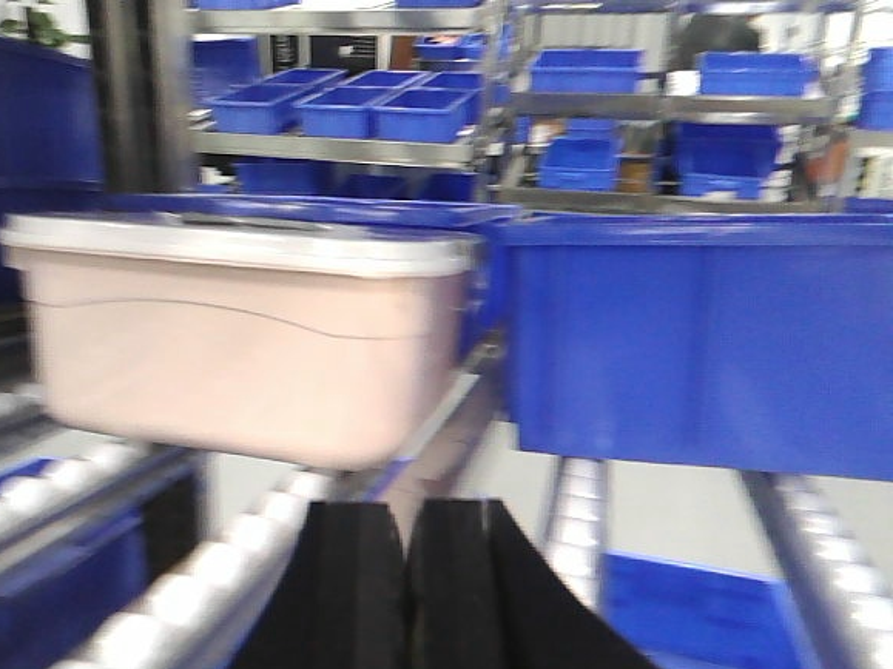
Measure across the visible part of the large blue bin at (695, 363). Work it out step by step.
Real size ≈ 16.7 cm
Opposite edges: (695, 218), (695, 463)
Size in the image = 463 − 218 = 245 px
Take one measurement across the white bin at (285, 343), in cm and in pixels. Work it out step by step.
Real size ≈ 29.0 cm
Opposite edges: (32, 325), (454, 355)
Size in the image = √((454 − 32)² + (355 − 325)²) = 423 px
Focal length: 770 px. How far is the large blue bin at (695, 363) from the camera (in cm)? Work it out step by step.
Depth = focal length × real size ÷ size in the image = 770 × 16.7 ÷ 245 = 52.5 cm
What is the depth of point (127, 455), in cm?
52.4
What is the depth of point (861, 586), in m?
0.397
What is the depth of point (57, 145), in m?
0.890
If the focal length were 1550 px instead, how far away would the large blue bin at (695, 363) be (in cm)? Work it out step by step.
Depth = focal length × real size ÷ size in the image = 1550 × 16.7 ÷ 245 = 105.7 cm
